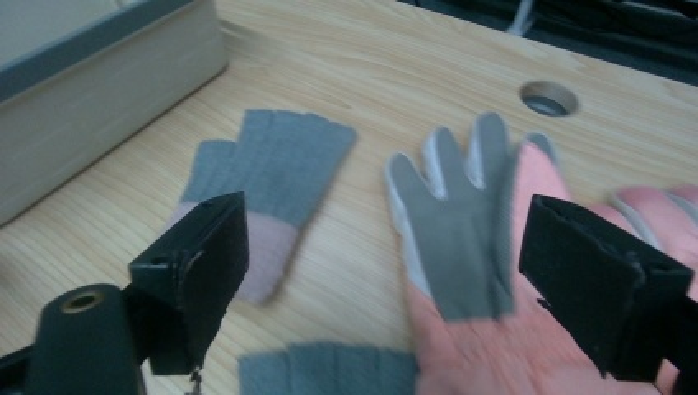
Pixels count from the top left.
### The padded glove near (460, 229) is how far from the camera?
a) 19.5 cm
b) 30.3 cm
a)

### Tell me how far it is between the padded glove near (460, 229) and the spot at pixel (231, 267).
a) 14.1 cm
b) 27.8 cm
a)

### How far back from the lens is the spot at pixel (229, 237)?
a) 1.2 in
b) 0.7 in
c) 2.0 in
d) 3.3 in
d)

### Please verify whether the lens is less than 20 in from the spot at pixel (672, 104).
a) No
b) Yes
b)

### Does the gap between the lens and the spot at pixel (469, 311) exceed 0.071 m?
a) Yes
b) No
a)

